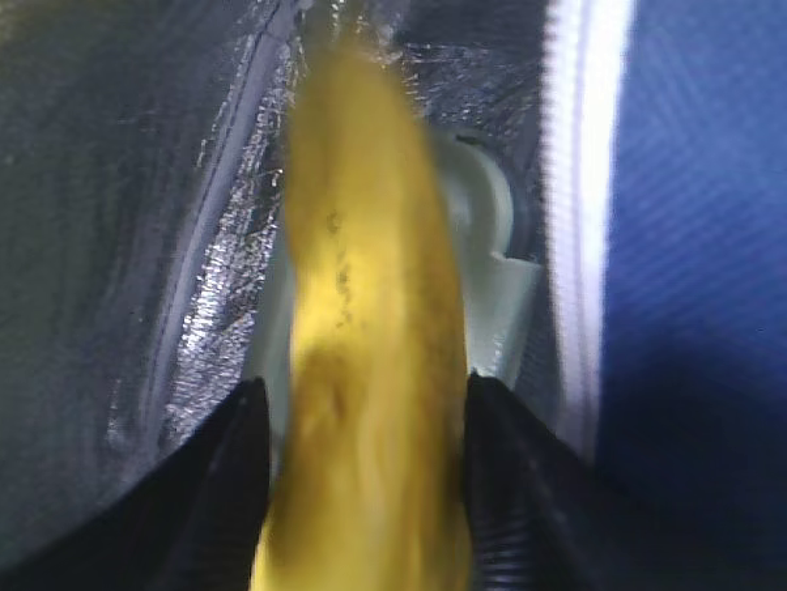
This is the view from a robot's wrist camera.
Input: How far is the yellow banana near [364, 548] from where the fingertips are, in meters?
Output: Approx. 0.027 m.
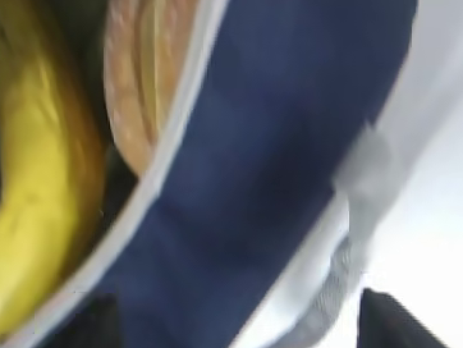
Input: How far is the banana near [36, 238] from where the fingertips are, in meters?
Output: Approx. 0.132 m.
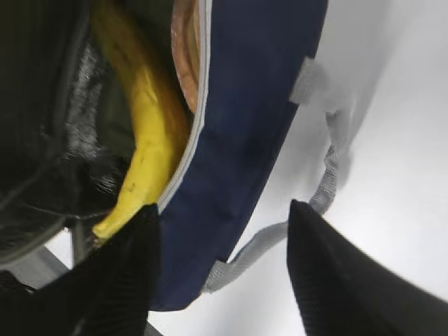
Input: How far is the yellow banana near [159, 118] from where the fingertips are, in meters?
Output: Approx. 0.137 m.
